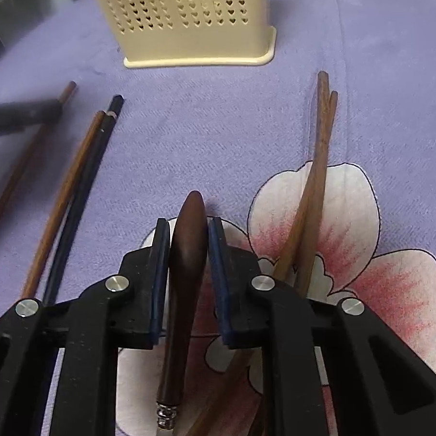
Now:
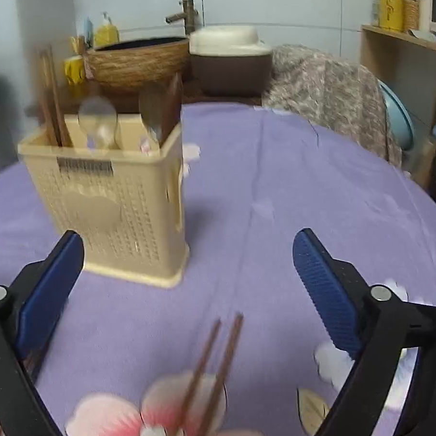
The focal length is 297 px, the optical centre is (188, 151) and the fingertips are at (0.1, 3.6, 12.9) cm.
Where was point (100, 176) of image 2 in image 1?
out of view
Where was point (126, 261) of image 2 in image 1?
[201, 36]
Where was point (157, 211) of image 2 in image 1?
out of view
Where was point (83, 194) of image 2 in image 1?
out of view
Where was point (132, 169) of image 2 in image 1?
out of view
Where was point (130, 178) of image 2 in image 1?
out of view
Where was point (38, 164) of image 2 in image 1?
out of view
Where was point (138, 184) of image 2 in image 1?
out of view
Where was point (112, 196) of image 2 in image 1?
out of view
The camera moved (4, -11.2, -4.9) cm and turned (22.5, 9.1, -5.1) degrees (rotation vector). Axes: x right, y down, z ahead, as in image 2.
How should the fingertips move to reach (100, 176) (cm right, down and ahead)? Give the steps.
In image 1: out of view, so can't triangulate
Depth by eye ≈ 22.4 cm
Right of the camera ≈ -6.9 cm
Down from the camera ≈ 1.9 cm
From the fingertips = (right, down, depth) − fingertips = (-6.9, 1.9, 22.4) − (0.1, 3.6, 12.9) = (-7.0, -1.7, 9.5) cm
Between the fingers? no
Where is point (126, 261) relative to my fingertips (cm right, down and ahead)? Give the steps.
In image 1: (201, 36)
Lens distortion: too large to triangulate
Depth by eye ≈ 27.8 cm
Right of the camera ≈ -6.2 cm
Down from the camera ≈ 10.9 cm
From the fingertips = (right, down, depth) − fingertips = (-6.2, 10.9, 27.8) − (0.1, 3.6, 12.9) = (-6.3, 7.3, 14.9) cm
Between the fingers? no
